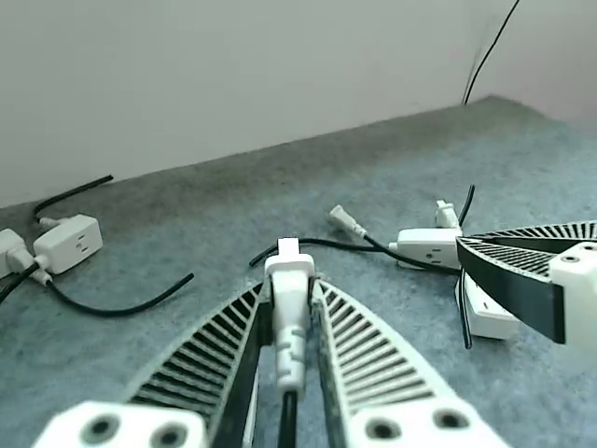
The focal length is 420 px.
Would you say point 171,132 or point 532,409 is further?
point 171,132

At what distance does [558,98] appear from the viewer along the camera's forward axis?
0.765m

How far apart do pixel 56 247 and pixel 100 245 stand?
44 millimetres

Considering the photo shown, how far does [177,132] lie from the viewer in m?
0.470

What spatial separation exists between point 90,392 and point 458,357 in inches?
8.97

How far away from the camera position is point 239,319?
10.8cm

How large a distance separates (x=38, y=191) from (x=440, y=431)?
0.465 metres

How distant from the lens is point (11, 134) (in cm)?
39.4

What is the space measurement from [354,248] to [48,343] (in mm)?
237

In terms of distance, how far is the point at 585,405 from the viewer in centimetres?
24.9

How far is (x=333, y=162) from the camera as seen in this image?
514mm

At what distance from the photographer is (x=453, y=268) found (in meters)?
0.336

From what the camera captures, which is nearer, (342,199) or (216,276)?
(216,276)

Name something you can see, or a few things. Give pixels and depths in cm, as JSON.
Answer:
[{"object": "twin sockets", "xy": [66, 244], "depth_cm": 33.1}, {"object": "lone socket", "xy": [427, 245], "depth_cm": 33.3}, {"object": "white plug", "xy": [288, 312], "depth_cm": 12.5}]

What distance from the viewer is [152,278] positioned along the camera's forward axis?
1.091 ft

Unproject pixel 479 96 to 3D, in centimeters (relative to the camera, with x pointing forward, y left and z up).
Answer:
(67.6, -28.9, 20.5)

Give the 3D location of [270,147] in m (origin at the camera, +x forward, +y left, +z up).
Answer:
(0.541, 0.036, 0.100)

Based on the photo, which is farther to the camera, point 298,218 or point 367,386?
point 298,218
